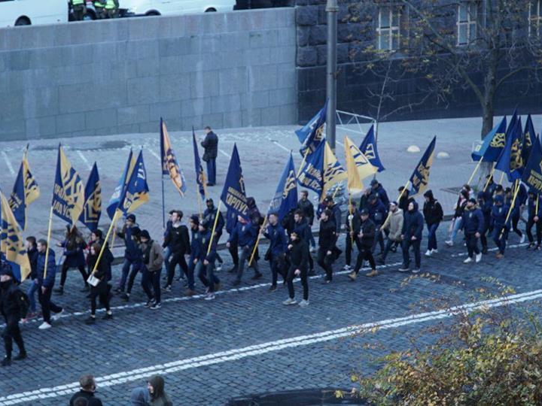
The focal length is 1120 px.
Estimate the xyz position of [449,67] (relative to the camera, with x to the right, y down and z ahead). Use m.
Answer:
(5.74, -4.36, 35.95)

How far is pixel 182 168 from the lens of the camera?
92.6 ft

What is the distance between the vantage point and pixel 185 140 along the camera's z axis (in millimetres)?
31391

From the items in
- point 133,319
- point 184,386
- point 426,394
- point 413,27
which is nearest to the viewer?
point 426,394

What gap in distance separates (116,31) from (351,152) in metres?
12.1

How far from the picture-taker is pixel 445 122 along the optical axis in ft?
123

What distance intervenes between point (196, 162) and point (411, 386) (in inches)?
454

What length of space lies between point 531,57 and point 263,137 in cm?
1142

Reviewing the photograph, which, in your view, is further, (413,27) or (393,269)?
(413,27)

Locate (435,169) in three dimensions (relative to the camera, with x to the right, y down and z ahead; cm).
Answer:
(443, -90, 3012)

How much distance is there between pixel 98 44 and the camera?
30.6 m

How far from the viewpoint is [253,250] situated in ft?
63.2

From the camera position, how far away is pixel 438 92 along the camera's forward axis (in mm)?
36850

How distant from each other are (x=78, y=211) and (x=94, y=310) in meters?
2.09

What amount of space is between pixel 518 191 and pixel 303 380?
30.2 feet

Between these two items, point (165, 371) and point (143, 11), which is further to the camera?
point (143, 11)

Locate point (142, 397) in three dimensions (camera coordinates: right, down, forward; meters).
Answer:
(-1.29, 1.96, 11.26)

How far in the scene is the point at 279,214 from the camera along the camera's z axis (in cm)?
1952

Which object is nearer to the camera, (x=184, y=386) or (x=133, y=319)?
(x=184, y=386)

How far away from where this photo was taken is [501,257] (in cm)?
2115

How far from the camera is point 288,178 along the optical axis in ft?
64.1

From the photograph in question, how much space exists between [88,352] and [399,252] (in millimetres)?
8012

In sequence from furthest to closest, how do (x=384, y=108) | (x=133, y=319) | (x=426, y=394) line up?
(x=384, y=108), (x=133, y=319), (x=426, y=394)
